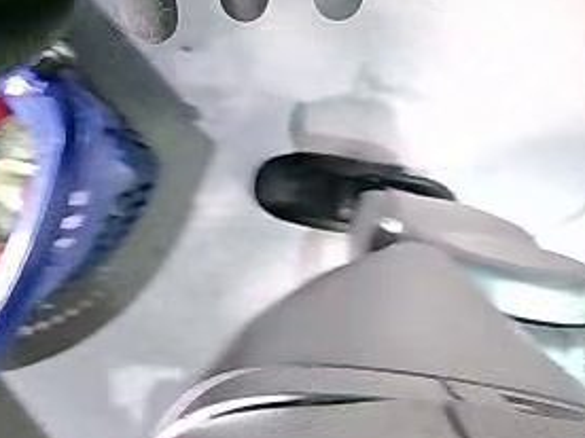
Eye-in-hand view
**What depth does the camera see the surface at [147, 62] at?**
Approximately 63.4 centimetres.

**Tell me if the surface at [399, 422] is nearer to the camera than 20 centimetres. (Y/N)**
Y.

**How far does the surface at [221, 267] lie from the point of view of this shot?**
Approximately 64.1 centimetres.

